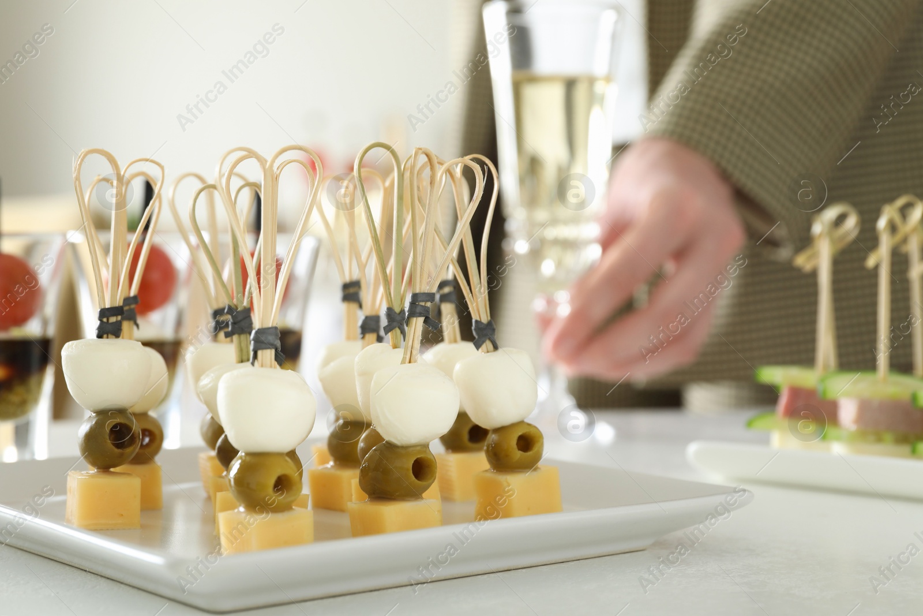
Input: need distance the cherry tomato in glass at x=154, y=279 to the green olive at x=397, y=471
Output: Straight line: 23.5 centimeters.
Input: Where along the depth axis is the cherry tomato in glass at x=154, y=279, counting from the camera?
Output: Close to 59.9 centimeters.
Input: Find the distance between the white mozzarella ball at x=265, y=409 and the looped bamboo skewer at x=269, y=232.
Output: 5.2 centimeters
